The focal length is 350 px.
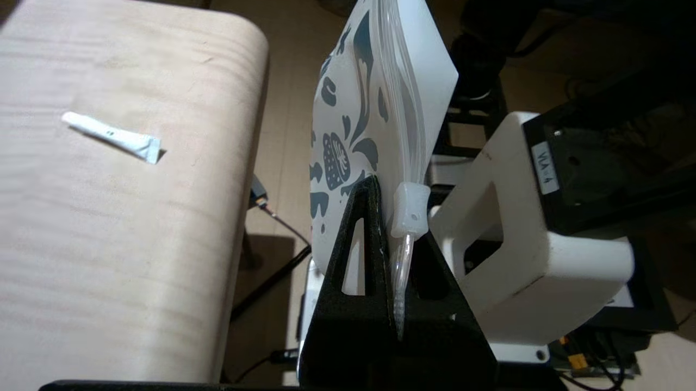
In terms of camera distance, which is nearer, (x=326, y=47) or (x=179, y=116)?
(x=179, y=116)

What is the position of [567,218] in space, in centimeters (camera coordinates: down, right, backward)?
(0.9, 13.6, -22.1)

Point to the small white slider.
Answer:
(408,209)

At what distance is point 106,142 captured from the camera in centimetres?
26.1

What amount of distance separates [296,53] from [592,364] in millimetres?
1332

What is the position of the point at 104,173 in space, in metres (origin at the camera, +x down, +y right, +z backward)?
(-0.022, -0.172, -0.249)

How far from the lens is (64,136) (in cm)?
25.9

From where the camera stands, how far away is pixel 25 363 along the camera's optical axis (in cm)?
19.1

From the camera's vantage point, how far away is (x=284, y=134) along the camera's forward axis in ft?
3.91

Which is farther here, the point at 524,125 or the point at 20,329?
the point at 524,125

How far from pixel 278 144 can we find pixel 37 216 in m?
0.97

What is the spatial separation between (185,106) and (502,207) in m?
0.27

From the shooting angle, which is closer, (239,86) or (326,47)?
(239,86)

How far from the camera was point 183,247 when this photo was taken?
0.24m

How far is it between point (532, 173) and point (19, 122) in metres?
0.37

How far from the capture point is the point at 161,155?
26.3 cm

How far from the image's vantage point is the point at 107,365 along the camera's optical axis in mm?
197

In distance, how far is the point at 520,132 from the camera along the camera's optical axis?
0.885 ft
